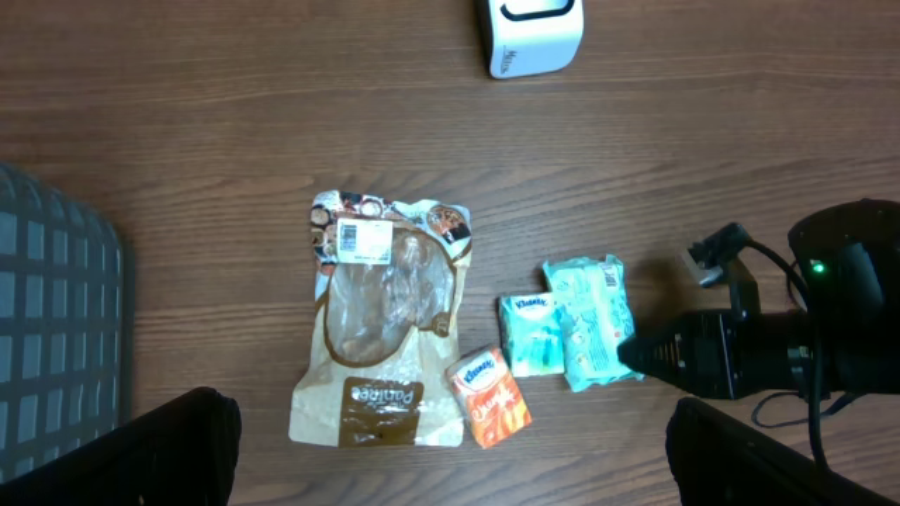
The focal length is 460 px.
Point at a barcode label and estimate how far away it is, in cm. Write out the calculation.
Pixel: (363, 241)
Edges: (336, 240), (392, 243)
Apparent size = √((392 − 336)² + (243 − 240)²) = 56 px
True size ≈ 5.0 cm
Depth = focal length × true size / apparent size = 460 × 5.0 / 56 = 41.1 cm
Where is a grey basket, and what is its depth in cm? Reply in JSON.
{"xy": [48, 323], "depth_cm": 29.0}
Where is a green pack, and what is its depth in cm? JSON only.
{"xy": [594, 316], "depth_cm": 42.4}
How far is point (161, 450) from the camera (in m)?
0.07
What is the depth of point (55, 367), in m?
0.29
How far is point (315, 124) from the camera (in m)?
0.46
